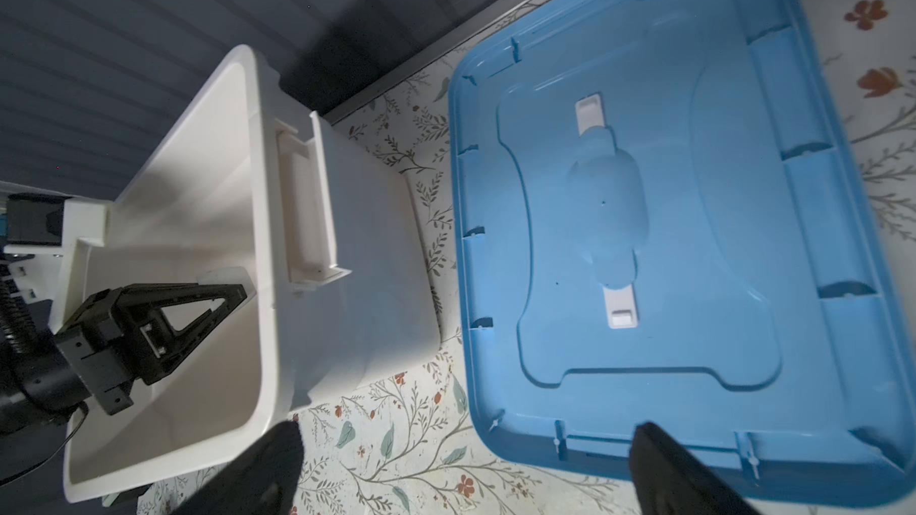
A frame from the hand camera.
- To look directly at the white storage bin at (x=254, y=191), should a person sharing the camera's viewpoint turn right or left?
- Left.
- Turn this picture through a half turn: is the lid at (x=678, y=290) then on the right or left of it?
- Left.
